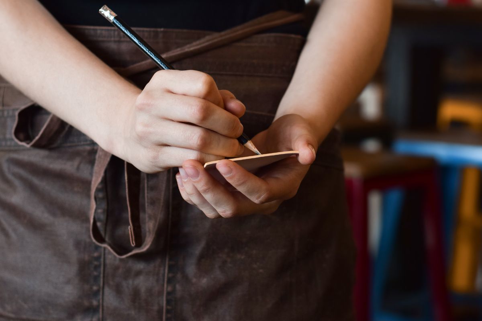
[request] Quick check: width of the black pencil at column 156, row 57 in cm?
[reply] Approximately 0.6 centimeters
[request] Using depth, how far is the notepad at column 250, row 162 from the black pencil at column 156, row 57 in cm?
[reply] Approximately 11.5 centimeters
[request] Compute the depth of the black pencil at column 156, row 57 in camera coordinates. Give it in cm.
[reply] Approximately 65.2 centimeters
